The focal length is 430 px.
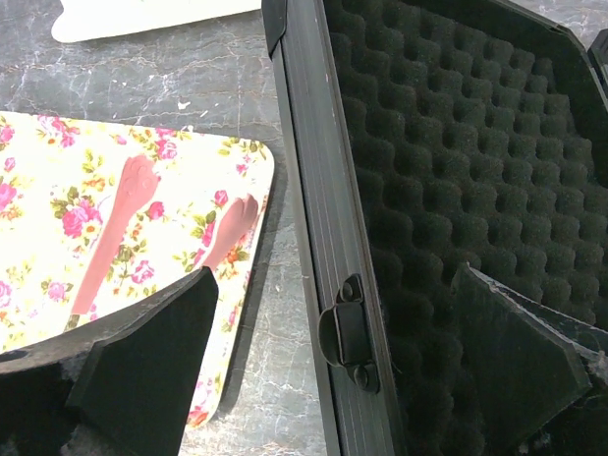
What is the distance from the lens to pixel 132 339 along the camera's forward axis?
0.090 m

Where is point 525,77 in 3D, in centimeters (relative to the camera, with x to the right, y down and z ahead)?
(13.6, -9.2, 24.8)

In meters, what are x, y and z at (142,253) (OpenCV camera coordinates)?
(-0.124, 0.019, 0.340)

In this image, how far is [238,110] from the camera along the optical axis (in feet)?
1.193

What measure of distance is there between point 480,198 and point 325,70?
0.316ft

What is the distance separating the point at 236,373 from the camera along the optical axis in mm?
304

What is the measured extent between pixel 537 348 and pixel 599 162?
0.703 feet

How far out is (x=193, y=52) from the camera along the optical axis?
390 mm

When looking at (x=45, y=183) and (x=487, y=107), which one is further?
(x=45, y=183)

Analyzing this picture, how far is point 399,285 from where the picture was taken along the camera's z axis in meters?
0.149

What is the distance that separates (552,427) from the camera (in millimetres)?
81

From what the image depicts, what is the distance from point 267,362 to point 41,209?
23.3cm

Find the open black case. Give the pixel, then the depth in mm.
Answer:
(474,140), 200 mm

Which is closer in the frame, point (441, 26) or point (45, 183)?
point (441, 26)

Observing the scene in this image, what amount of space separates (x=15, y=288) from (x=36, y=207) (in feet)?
0.222

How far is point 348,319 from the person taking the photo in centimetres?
10.9

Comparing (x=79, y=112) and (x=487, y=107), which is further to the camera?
(x=79, y=112)

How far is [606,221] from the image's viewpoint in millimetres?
230
